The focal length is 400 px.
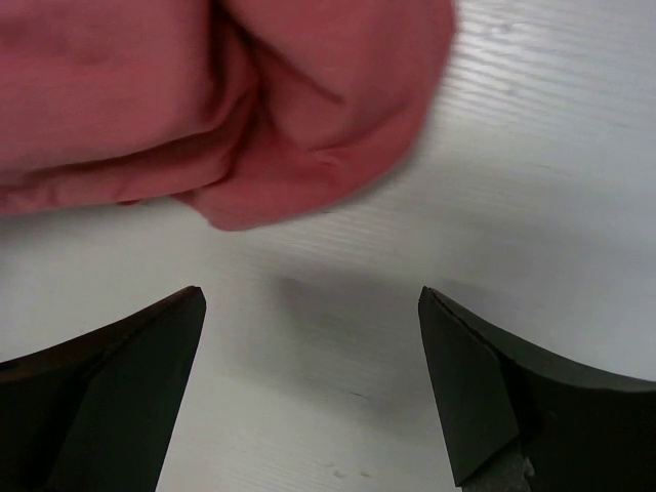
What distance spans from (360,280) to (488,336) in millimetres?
97

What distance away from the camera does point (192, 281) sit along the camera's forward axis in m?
0.21

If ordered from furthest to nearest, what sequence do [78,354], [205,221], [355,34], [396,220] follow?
[205,221]
[396,220]
[355,34]
[78,354]

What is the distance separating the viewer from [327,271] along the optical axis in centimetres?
19.3

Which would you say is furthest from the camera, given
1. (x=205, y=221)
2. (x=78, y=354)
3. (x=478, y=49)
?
(x=205, y=221)

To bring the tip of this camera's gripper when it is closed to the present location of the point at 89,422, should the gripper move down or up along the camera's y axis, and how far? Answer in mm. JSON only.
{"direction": "down", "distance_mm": 17}

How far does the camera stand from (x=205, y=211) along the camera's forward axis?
0.633ft

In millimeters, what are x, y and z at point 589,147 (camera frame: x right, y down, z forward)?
(100, -40, 152)

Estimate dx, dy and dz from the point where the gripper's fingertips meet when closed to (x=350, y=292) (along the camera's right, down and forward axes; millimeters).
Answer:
(17, 3, 44)

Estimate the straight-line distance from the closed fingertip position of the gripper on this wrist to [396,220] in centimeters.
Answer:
5.5

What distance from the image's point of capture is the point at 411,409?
0.20m

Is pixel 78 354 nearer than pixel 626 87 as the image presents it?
Yes

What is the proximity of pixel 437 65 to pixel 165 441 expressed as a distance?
161mm

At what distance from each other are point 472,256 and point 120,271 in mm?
185

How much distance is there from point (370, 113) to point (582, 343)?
0.14m

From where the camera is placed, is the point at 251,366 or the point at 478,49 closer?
the point at 478,49

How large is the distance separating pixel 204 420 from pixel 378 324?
128 millimetres

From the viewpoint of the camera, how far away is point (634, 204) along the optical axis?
0.505ft

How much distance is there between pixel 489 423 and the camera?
8.6cm

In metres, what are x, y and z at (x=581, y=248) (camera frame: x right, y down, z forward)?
(0.104, -0.002, 0.163)

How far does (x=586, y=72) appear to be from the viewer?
5.73 inches

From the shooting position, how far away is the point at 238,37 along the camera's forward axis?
15.0 cm

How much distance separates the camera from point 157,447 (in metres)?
0.11

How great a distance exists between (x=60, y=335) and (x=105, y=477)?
0.20 m

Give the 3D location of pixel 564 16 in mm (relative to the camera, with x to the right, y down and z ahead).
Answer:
(85, -84, 142)

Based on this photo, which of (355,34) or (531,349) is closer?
(531,349)

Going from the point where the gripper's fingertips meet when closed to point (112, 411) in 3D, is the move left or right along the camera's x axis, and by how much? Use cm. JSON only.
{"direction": "left", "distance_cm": 4.0}
